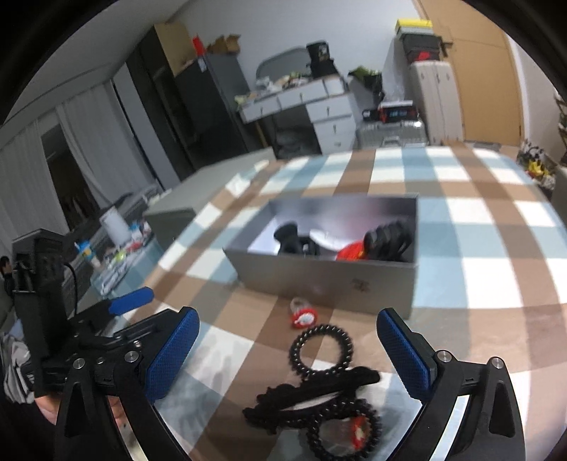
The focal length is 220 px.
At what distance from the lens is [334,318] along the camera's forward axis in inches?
7.38

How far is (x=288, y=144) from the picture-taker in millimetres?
1872

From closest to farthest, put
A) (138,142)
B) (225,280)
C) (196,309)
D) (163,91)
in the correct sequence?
(196,309) → (225,280) → (163,91) → (138,142)

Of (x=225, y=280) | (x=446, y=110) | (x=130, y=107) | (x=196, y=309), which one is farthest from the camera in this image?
(x=130, y=107)

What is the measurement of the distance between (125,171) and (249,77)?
2.250 meters

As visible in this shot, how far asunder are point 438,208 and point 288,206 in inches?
8.14

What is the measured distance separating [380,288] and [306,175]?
39.3 cm

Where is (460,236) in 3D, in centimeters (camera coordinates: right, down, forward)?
(19.9, -1.1, 19.8)

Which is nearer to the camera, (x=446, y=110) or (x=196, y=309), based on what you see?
(x=196, y=309)

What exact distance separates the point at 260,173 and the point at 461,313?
0.563 meters

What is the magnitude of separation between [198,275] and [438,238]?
1.099ft

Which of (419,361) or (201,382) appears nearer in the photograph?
(419,361)

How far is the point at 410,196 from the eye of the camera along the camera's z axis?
0.602 ft

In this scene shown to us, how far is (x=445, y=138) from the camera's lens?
1.109m

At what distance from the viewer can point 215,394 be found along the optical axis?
0.159 m

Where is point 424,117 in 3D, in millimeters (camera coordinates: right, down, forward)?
(962, -913, 1132)

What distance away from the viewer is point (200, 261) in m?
0.349

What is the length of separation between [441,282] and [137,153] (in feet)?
11.967

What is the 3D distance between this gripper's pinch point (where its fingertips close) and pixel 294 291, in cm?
8.0

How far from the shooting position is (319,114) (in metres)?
1.456

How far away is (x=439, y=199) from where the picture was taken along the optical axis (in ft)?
0.851

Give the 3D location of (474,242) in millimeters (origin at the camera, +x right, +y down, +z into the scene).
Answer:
(211, -5, 183)

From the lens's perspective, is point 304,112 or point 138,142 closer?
point 304,112

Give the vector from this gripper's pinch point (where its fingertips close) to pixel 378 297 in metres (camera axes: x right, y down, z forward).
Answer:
(0.069, 0.003, 0.028)

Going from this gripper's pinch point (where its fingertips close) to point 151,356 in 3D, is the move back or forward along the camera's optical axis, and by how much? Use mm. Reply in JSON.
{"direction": "back", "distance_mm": 67}

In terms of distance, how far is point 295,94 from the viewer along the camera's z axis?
1.389m

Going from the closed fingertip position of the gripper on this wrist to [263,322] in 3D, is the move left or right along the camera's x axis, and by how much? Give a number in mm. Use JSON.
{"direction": "left", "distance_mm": 27}
